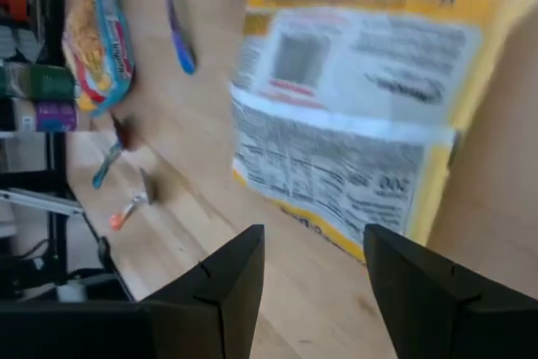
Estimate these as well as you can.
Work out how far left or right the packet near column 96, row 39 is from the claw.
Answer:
Close to 207 millimeters to the left.
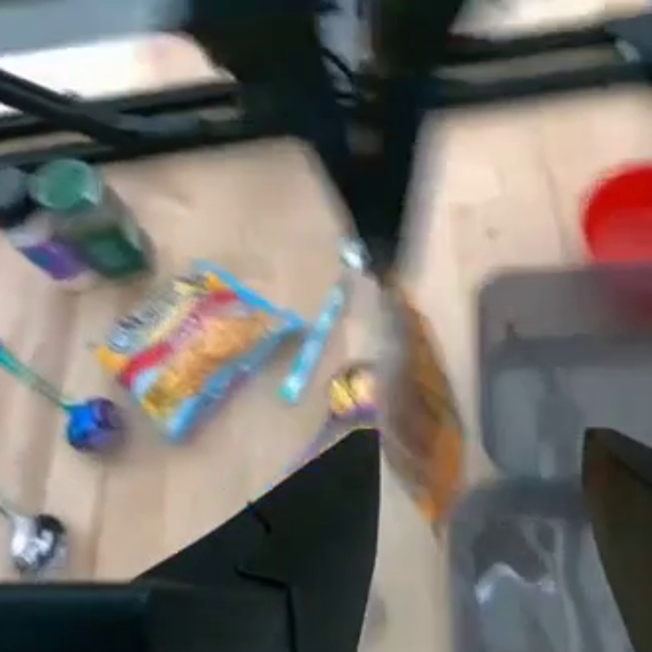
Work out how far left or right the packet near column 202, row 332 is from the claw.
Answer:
Close to 169 millimeters to the left.
